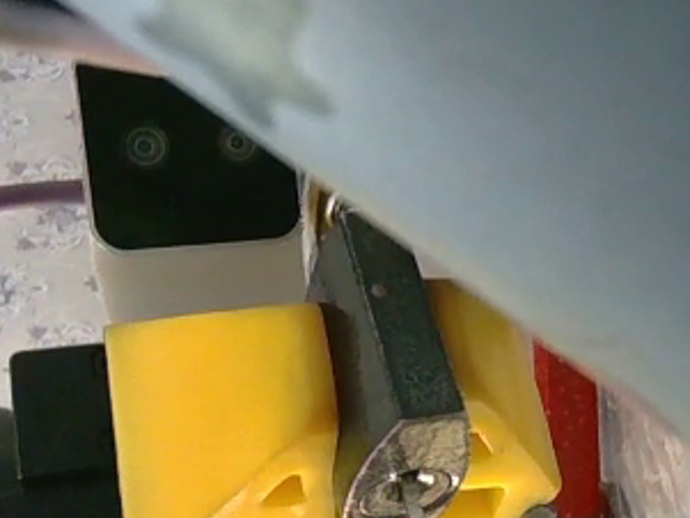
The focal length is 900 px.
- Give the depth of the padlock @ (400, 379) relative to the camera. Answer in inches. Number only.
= 3.4
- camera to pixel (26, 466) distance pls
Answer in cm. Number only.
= 16.3
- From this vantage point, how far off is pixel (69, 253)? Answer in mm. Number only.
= 666
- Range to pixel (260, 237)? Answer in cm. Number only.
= 19.1
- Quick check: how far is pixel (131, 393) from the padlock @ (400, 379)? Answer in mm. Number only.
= 41
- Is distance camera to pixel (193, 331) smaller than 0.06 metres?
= No.
